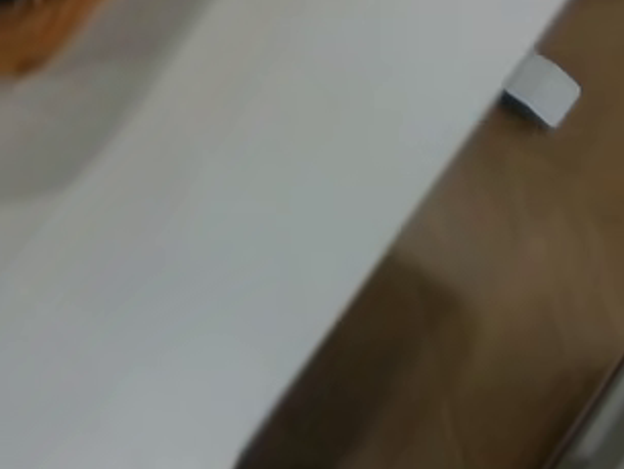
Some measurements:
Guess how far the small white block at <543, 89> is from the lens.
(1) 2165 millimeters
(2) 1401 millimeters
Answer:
2
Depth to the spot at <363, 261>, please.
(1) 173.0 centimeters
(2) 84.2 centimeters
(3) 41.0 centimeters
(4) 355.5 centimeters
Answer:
3
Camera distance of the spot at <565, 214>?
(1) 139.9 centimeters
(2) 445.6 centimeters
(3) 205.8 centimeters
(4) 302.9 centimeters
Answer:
1
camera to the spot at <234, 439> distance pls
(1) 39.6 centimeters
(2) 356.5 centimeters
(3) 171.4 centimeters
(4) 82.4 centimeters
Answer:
1
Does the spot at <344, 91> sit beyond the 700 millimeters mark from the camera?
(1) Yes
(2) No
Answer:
2
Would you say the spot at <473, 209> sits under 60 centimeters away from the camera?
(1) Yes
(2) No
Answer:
2
